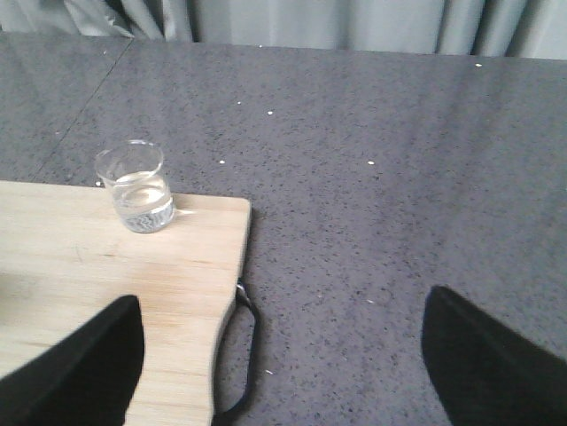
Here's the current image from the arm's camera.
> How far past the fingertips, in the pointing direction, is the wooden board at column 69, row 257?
20.5 cm forward.
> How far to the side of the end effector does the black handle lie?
Probably 3.1 cm left.
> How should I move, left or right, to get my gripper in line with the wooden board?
I'd say left.
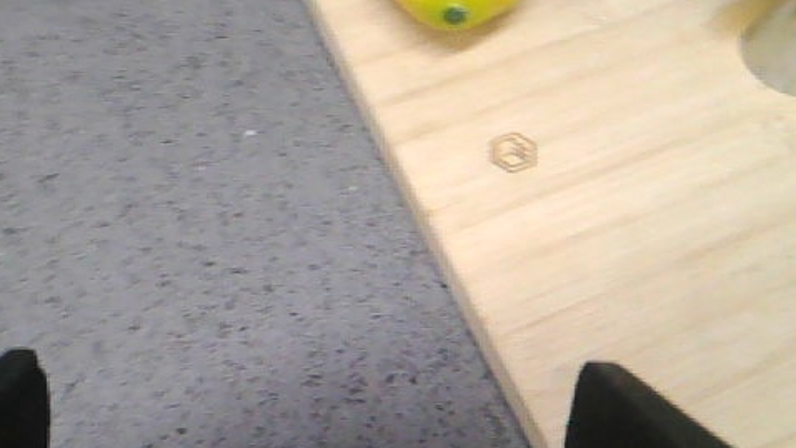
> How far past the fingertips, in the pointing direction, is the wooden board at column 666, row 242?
15.9 cm forward.
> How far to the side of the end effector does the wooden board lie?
Probably 12.4 cm right.
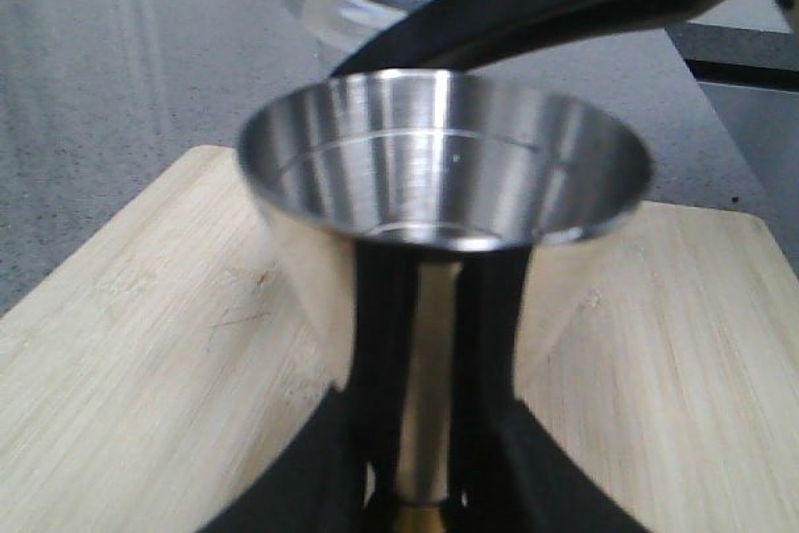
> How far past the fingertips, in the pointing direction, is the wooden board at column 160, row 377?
7.3 cm forward.
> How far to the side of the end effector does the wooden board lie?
Probably 7.7 cm left.
